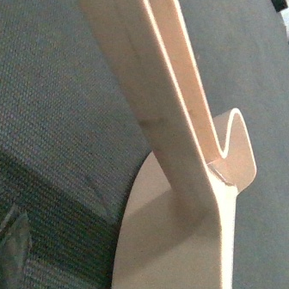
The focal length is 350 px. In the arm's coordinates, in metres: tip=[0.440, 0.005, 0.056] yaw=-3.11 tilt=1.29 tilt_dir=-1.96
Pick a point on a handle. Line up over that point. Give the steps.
Handle: pixel (147, 57)
Spot straight below the gripper: (15, 238)
Offset right in the image ~ -0.029 m (measured in the arm's xy plane; from this camera angle, the point appears right of the landing spot)
Offset up in the image ~ 0.027 m
Image right, in the arm's axes = (cos(yaw), sin(yaw)) = (cos(-3.11), sin(-3.11)) = (-1.000, -0.032)
Image up, in the arm's axes = (-sin(yaw), cos(yaw)) = (0.032, -1.000)
Move = offset right * image right + offset up * image up = -0.029 * (-1.000, -0.032) + 0.027 * (0.032, -1.000) = (0.030, -0.026) m
Goal = tip + move = (0.440, 0.005) + (0.030, -0.026) = (0.470, -0.021) m
Length of the move = sqrt(0.030**2 + (-0.026)**2) = 0.040 m
Lined up before the move (within 0.02 m)? 0.040 >= 0.02, so no
